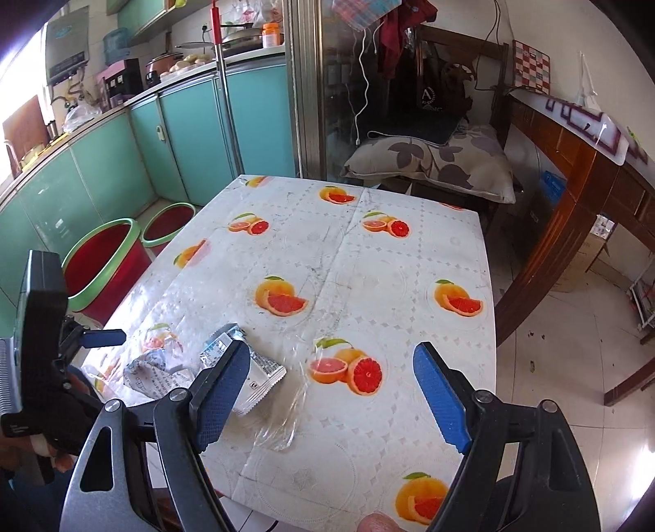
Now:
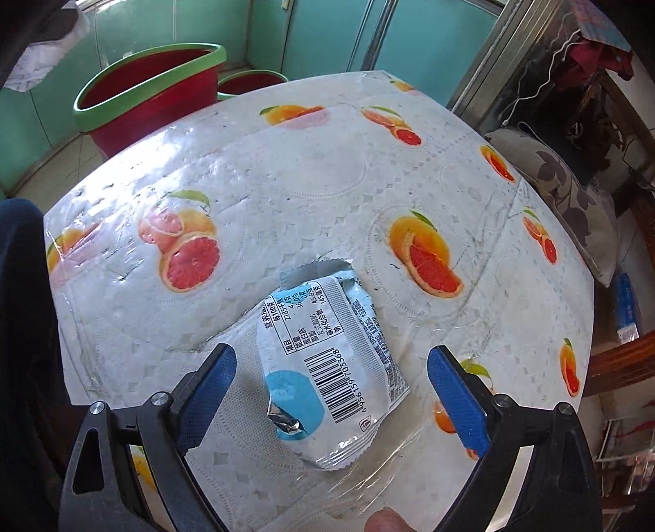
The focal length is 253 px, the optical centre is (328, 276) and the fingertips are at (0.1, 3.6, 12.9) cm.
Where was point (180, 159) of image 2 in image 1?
[146, 309]
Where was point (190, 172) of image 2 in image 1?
[154, 314]
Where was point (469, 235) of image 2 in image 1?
[309, 269]
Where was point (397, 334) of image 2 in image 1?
[271, 344]
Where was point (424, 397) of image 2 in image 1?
[299, 369]
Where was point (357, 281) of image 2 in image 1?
[237, 330]
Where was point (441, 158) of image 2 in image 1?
[284, 228]
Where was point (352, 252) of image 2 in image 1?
[238, 317]
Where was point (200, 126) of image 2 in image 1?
[147, 286]
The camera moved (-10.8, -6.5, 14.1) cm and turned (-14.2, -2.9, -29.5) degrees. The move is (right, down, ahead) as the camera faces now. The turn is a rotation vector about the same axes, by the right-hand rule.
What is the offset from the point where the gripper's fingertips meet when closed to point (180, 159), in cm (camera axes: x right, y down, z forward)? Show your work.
Match in image 1: (146, 309)
Lens distortion: too large to triangulate
Depth by eye ≈ 17.3 cm
Right of the camera ≈ -12.6 cm
Down from the camera ≈ -10.1 cm
Offset = (right, down, depth) - fingertips = (-12.6, -10.1, 17.3) - (0.1, 3.6, 12.9) = (-12.7, -13.7, 4.4) cm
Would the fingertips close on that exact spot? no
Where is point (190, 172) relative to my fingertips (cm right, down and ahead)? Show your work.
Match in image 1: (154, 314)
Lens distortion: too large to triangulate
Depth by eye ≈ 17.0 cm
Right of the camera ≈ -11.1 cm
Down from the camera ≈ -8.5 cm
Offset = (right, down, depth) - fingertips = (-11.1, -8.5, 17.0) - (0.1, 3.6, 12.9) = (-11.2, -12.1, 4.1) cm
Would the fingertips close on that exact spot? no
